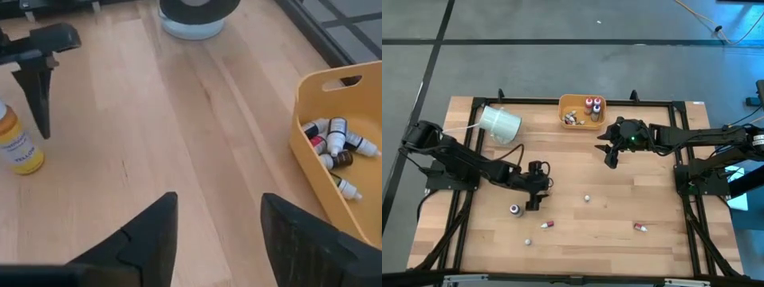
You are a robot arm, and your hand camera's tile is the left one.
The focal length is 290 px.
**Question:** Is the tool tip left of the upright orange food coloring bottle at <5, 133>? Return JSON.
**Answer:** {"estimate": false}

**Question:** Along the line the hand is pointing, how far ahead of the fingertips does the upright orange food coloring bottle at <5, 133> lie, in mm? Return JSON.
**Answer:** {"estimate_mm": 164}

